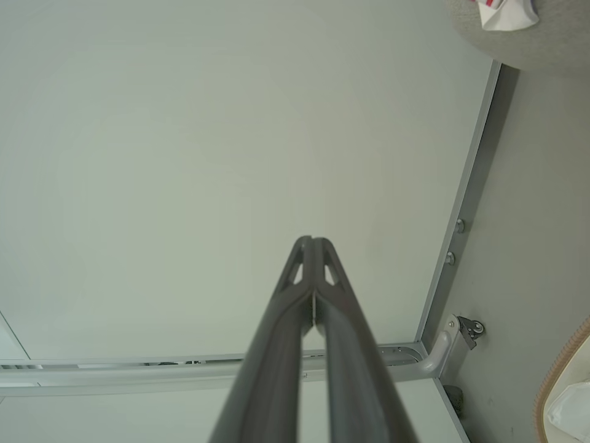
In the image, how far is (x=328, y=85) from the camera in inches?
22.33

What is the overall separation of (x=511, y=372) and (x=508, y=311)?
12.9cm

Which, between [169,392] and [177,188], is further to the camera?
[169,392]

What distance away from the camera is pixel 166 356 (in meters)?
0.888

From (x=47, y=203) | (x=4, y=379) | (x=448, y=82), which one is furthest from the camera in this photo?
(x=4, y=379)

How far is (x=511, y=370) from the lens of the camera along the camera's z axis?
620 millimetres

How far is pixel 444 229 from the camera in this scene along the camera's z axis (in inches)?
28.79

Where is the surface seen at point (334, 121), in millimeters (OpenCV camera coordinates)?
(78, -199, 598)

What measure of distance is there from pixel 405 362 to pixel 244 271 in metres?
0.545

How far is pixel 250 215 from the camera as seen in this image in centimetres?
68.8

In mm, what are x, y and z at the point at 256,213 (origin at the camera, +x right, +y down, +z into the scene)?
(-86, -17, 685)

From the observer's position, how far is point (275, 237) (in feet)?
2.355

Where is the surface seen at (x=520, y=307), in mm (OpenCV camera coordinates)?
(465, 177, 597)

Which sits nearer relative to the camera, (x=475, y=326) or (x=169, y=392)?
(x=475, y=326)

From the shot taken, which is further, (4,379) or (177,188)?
(4,379)

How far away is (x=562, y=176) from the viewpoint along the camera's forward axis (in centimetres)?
49.8

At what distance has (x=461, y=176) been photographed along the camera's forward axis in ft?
2.182

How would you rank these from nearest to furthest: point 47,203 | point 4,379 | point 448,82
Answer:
point 448,82
point 47,203
point 4,379

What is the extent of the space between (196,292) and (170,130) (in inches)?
15.96

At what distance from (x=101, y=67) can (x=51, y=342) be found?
75.3 centimetres

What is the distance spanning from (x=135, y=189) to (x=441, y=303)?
2.888 ft

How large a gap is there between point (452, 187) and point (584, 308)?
1.077ft

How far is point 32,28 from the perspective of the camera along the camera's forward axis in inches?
19.50
